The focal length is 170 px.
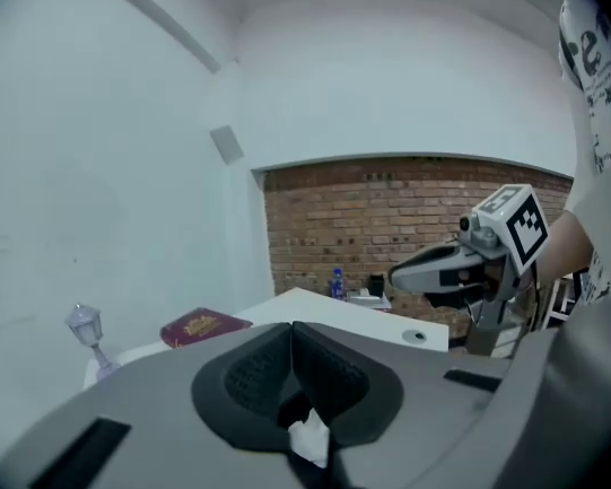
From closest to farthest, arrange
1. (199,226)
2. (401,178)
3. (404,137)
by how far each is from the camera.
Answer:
(199,226), (404,137), (401,178)

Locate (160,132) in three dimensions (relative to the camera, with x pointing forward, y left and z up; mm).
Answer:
(544, 656, 521)

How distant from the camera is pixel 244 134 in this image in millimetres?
1051

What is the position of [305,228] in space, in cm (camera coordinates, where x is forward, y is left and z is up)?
(127.9, -0.1, 11.9)

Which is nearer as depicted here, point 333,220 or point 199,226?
point 199,226

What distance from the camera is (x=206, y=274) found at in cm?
88.4

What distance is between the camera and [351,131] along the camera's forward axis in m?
0.968

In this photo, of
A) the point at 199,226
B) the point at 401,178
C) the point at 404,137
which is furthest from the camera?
the point at 401,178

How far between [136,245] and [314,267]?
1113mm

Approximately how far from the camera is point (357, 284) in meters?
1.281

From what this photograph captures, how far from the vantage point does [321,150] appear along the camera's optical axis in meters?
1.016

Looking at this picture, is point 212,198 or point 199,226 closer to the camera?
point 199,226

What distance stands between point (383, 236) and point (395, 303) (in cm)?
53.8

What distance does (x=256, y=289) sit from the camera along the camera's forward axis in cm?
116.8

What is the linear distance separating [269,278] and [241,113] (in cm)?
130.6

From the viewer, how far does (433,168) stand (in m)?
1.063

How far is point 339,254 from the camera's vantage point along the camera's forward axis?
1.269 m

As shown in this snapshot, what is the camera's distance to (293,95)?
0.961 m

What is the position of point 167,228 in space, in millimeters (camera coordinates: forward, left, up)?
(641, 627, 71)

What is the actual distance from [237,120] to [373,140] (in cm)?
95.7

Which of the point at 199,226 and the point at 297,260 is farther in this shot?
the point at 297,260

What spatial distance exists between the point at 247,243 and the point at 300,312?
2.216 feet

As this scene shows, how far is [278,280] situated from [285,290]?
10.4 cm
